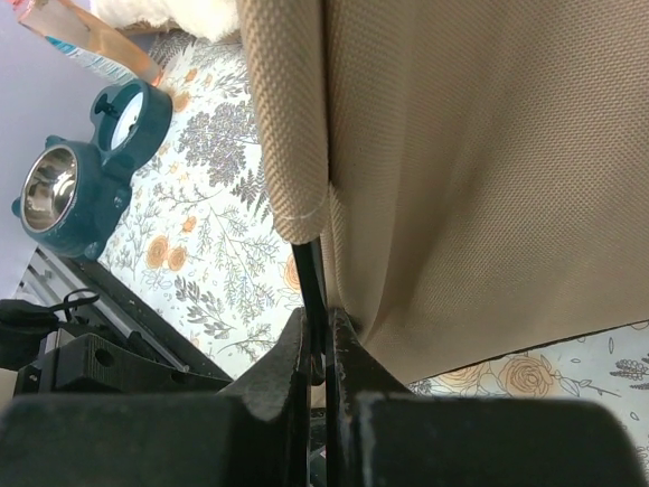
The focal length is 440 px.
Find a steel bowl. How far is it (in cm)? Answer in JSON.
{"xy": [47, 193], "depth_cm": 58.9}
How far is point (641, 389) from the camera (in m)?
0.22
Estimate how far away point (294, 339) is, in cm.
11.0
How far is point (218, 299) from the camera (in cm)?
41.7
